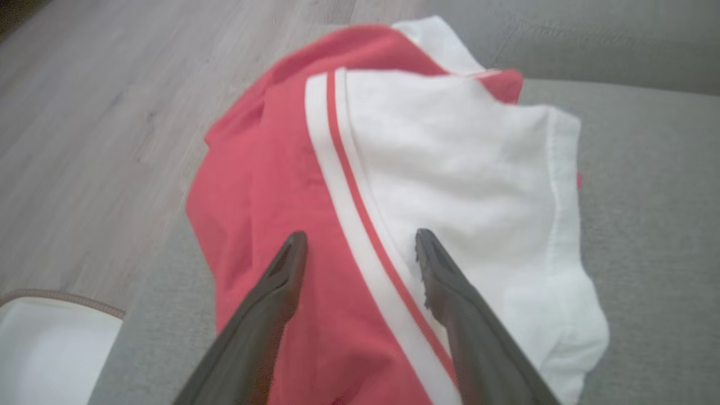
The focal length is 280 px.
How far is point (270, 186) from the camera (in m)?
0.112
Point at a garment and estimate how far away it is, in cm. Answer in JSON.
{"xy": [331, 163], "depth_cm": 10.9}
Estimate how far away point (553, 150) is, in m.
0.118
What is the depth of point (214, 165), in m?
0.129
